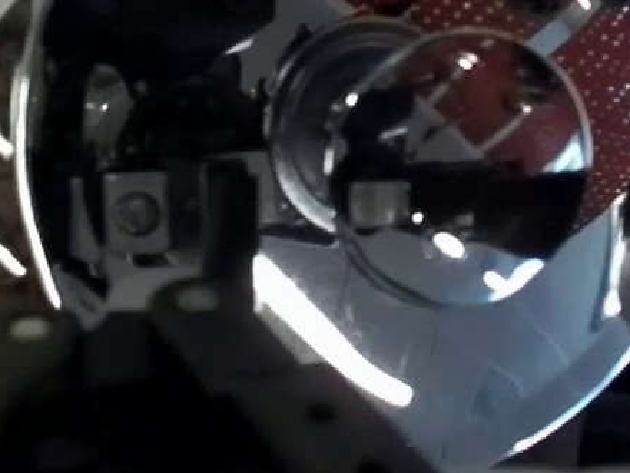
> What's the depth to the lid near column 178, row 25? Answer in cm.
Its depth is about 16.3 centimeters.
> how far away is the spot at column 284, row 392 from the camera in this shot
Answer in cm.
That's 10.0 centimeters.
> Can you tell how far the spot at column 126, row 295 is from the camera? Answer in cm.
I'd say 16.1 centimeters.
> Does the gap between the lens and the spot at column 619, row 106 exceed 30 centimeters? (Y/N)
N.
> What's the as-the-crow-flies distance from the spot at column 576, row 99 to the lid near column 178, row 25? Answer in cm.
Estimated: 6.6 centimeters.
